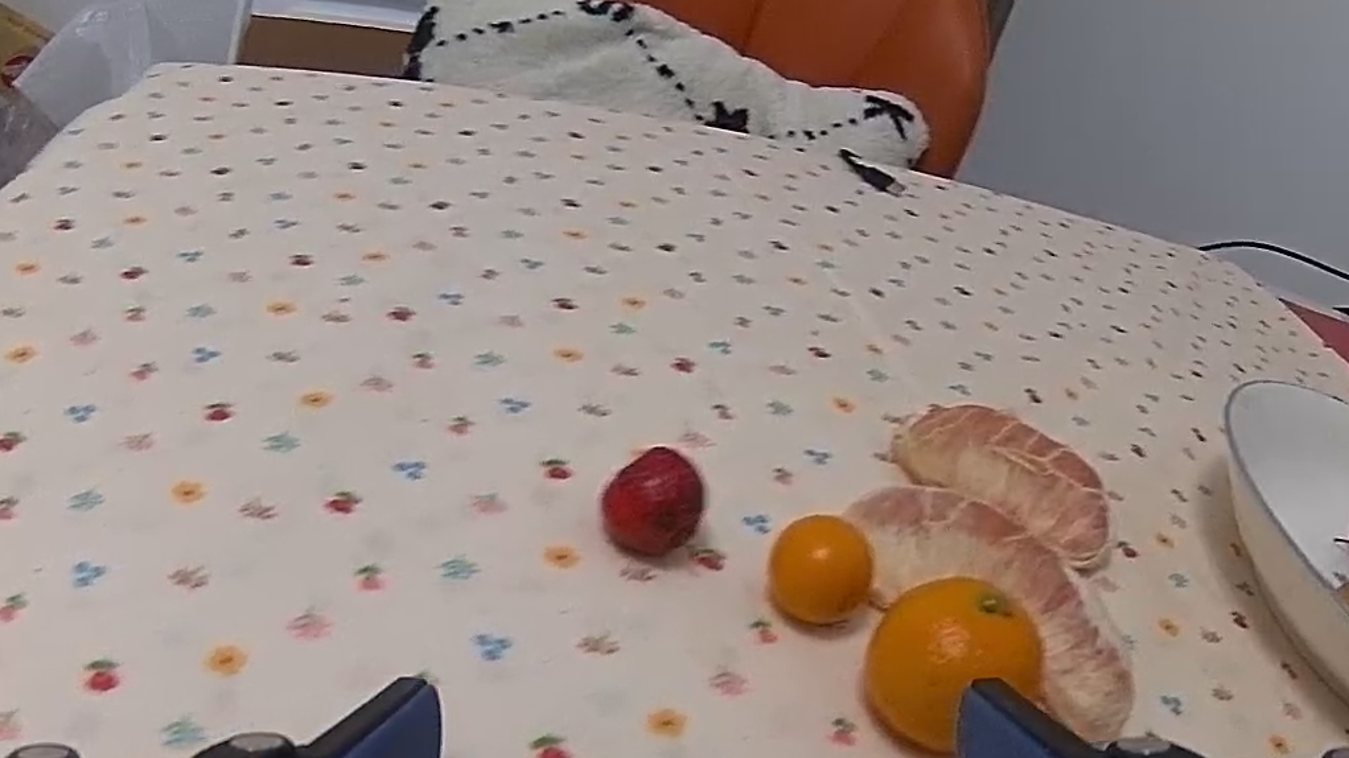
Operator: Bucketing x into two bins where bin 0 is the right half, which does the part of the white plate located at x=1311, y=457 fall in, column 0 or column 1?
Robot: column 0
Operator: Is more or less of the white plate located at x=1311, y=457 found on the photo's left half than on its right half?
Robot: less
